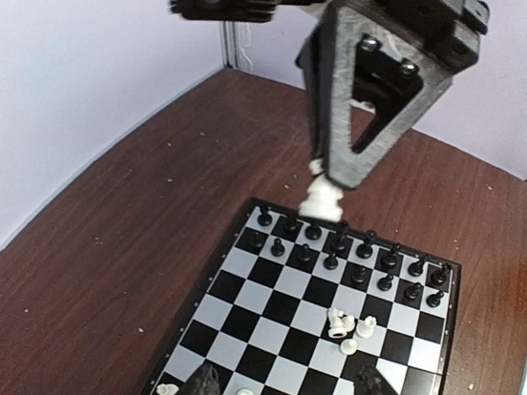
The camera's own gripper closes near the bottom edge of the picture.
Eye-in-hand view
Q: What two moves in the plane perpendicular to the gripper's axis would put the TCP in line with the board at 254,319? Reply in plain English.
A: The in-plane displacement from the gripper axis to the board at 254,319 amounts to 3.2 centimeters to the left and 14.0 centimeters down.
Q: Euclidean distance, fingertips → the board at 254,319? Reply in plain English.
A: Straight-line range from the fingertips to the board: 22.9 centimeters.
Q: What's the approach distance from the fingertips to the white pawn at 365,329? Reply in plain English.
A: Along the tool axis, the white pawn at 365,329 sits beyond the tool tip by 16.2 centimeters.
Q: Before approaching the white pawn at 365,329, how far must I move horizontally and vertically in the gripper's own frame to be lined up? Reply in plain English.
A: The alignment correction needed for the white pawn at 365,329 in the gripper's own frame is 7.8 centimeters to the right and 14.1 centimeters down.
